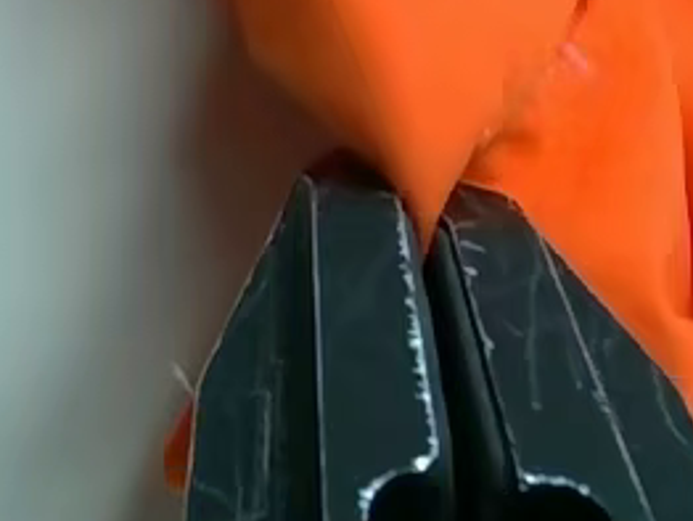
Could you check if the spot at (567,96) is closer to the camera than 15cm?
yep
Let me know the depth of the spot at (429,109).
8.2cm
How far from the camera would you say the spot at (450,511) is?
6.2cm
